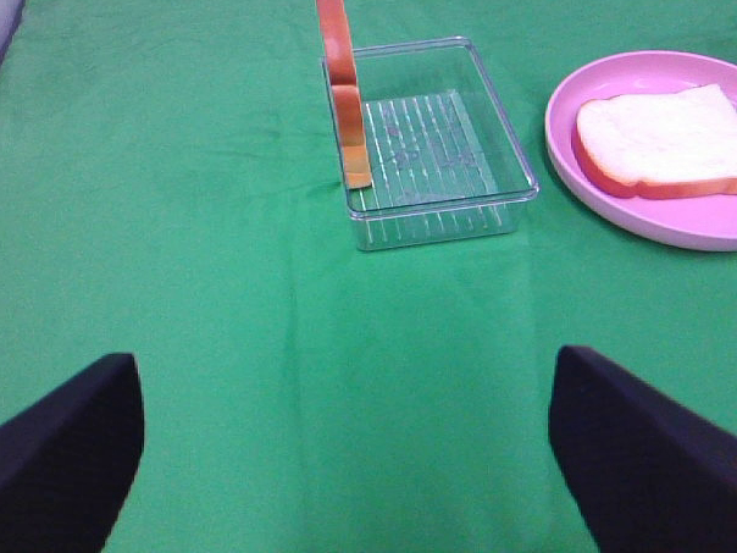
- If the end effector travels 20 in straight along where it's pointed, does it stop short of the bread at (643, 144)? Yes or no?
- no
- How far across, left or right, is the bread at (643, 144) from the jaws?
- 9.2 in right
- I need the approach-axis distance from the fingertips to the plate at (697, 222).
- 12.2 in
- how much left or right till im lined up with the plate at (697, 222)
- 10.3 in right
